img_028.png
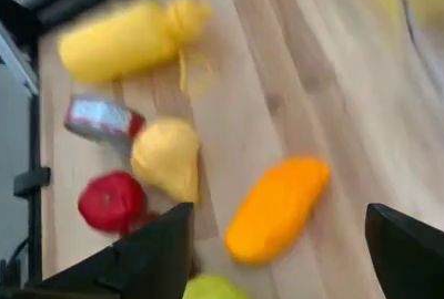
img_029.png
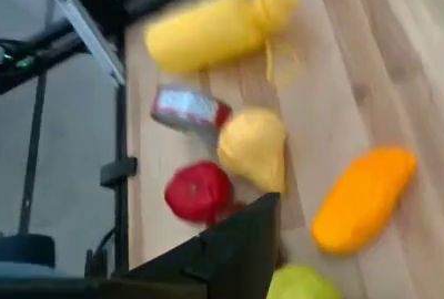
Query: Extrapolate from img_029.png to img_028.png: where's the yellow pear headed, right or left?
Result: left
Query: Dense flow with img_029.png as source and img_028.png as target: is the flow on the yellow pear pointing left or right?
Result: left
